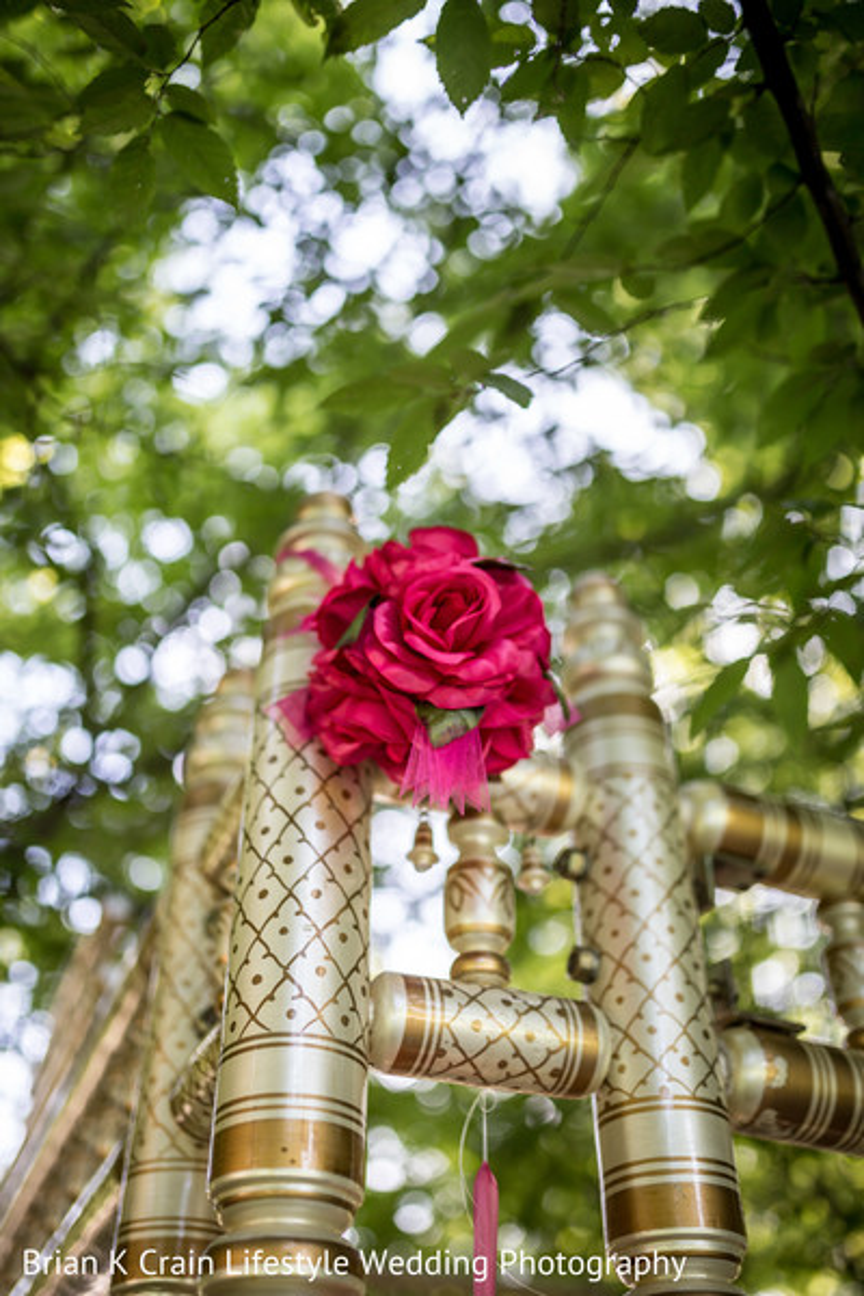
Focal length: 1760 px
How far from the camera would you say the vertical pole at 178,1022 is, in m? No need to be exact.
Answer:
approx. 1.22 metres
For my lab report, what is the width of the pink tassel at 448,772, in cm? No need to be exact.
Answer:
approx. 5 centimetres
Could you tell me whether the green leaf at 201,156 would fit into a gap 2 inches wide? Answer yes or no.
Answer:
yes
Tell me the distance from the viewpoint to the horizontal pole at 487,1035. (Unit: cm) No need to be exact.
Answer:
approx. 102 centimetres
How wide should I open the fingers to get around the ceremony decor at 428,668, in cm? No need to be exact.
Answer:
approx. 14 centimetres
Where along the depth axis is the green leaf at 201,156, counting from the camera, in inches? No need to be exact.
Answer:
approx. 45 inches
